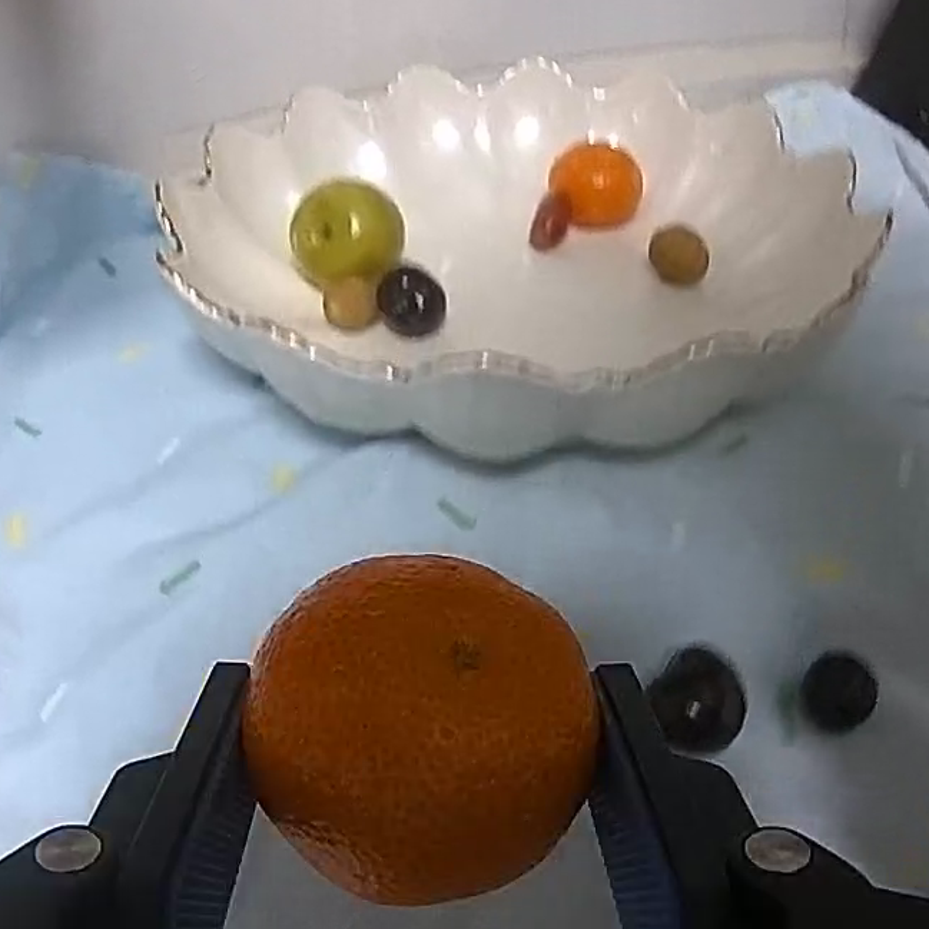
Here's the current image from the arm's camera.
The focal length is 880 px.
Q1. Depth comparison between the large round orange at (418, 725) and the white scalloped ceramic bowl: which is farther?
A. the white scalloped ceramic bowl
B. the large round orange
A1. A

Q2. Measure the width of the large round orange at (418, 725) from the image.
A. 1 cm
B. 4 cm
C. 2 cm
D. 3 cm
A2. B

